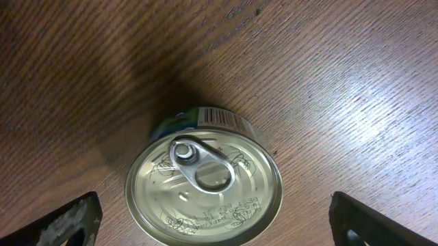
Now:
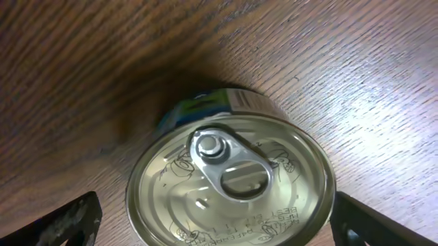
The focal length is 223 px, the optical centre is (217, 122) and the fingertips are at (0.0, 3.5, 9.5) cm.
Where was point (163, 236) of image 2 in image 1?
[156, 223]
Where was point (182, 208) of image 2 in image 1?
[168, 200]
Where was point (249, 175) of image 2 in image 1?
[216, 173]
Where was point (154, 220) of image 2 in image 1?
[148, 211]
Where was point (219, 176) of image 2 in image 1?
[193, 174]
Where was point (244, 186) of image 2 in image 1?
[214, 181]
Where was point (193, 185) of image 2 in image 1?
[175, 182]
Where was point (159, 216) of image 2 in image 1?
[152, 208]
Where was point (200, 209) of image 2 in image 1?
[183, 200]
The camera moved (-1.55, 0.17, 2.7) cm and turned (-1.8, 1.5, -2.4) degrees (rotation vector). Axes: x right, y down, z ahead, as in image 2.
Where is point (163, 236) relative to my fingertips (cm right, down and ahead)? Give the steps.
In image 1: (156, 223)
Lens distortion: small
Corrected for the turn = (156, 223) rotated by (1.8, -1.5, 2.4) degrees = (147, 213)
Shift in y = 213 - 236 = -23 px
Pixels from centre = 213 - 122 = 91 px
Depth = (focal length × move down - pixels from centre × move ahead) / shift = (223 × 0.17 - 91 × 2.7) / (-23) = (37.91 - 245.7) / (-23) = -207.79 / (-23) = 9.0 cm
Right of the camera = (x - centre x) × depth / focal length = (163 - 217) × 9.0 / 223 = -2.2 cm
Down from the camera = (y - centre y) × depth / focal length = (236 - 122) × 9.0 / 223 = 4.6 cm
Offset = (right, down, depth) - fingertips = (-2.2, 4.6, 9.0) - (0.0, 3.5, 9.5) = (-2.2, 1.1, -0.5) cm
Between the fingers? maybe
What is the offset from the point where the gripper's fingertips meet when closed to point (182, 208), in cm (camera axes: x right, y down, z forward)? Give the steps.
In image 1: (168, 200)
Lens distortion: small
Corrected for the turn = (168, 200) rotated by (1.8, -1.5, 2.4) degrees = (159, 190)
Shift in x = 159 - 182 = -23 px
Pixels from centre = 159 - 217 = -58 px
Depth = (focal length × move right - pixels from centre × move ahead) / shift = (223 × (-1.55) - (-58) × 2.7) / (-23) = (-345.65 - (-156.6)) / (-23) = -189.05 / (-23) = 8.2 cm
Right of the camera = (x - centre x) × depth / focal length = (182 - 217) × 8.2 / 223 = -1.3 cm
Down from the camera = (y - centre y) × depth / focal length = (208 - 122) × 8.2 / 223 = 3.2 cm
Offset = (right, down, depth) - fingertips = (-1.3, 3.2, 8.2) - (0.0, 3.5, 9.5) = (-1.3, -0.3, -1.3) cm
Between the fingers? yes
